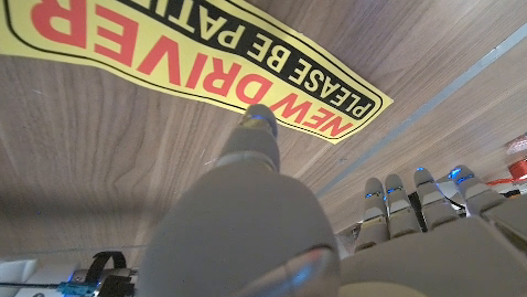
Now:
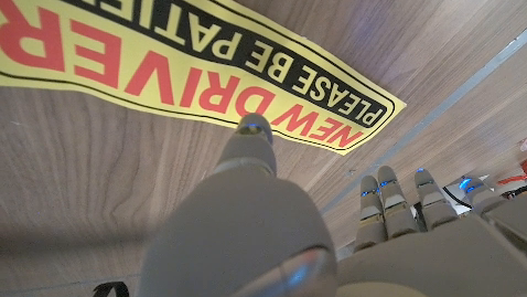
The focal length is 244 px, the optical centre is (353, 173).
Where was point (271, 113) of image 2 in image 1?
[268, 99]
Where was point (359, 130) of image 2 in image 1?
[350, 122]
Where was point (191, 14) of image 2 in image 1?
[201, 7]
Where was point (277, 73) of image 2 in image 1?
[275, 63]
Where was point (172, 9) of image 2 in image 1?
[185, 1]
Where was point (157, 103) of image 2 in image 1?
[165, 82]
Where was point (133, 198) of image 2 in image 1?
[136, 170]
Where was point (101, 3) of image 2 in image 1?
out of view
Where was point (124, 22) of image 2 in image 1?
[142, 10]
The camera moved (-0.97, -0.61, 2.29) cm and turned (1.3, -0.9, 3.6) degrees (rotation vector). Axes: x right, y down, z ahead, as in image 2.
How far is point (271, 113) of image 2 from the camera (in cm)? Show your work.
Match in image 1: (268, 99)
Lens distortion: small, but non-square pixels can throw off triangulation
Depth ≈ 21.6 cm
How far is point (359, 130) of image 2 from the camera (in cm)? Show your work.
Match in image 1: (350, 122)
Lens distortion: small
Corrected for the turn = (350, 122) rotated by (-1.3, 0.9, -3.6) degrees = (351, 128)
Shift in x = 351 - 359 = -8 px, too small to triangulate
Depth ≈ 26.5 cm
